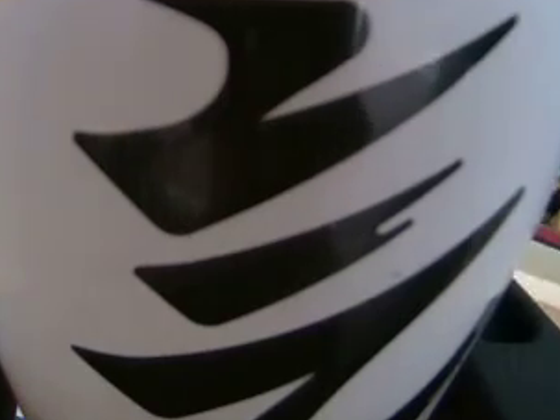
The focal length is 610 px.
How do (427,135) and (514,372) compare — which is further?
(514,372)

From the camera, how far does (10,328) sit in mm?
66

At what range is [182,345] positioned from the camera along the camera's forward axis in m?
0.06

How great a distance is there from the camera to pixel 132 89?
0.159ft

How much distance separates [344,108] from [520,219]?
2.7 cm

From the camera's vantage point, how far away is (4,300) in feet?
0.21

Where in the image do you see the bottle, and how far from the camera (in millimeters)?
(252, 169), 53 millimeters

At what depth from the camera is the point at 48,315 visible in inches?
2.42

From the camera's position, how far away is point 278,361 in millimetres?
63

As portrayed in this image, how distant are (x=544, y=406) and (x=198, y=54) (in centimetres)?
5.8

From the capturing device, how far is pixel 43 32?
0.154ft

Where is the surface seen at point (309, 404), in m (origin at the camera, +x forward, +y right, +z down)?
(0.067, 0.003, 0.021)

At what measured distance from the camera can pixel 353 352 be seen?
0.215 feet

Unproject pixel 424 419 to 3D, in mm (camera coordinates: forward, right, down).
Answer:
(82, 17, 26)
